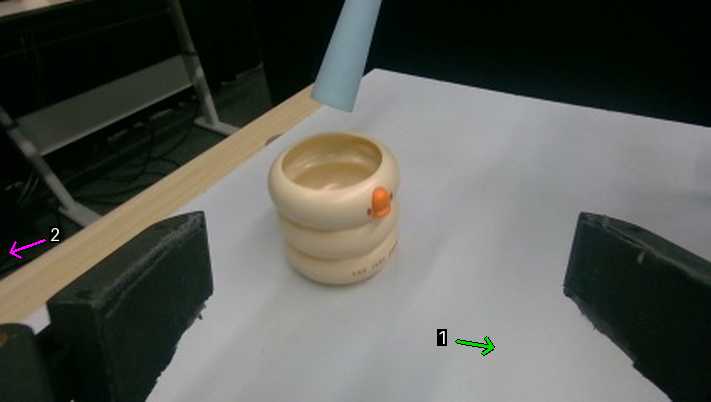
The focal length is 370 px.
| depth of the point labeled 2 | 1300mm |
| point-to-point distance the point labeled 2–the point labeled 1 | 1693mm |
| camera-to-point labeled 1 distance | 265mm |
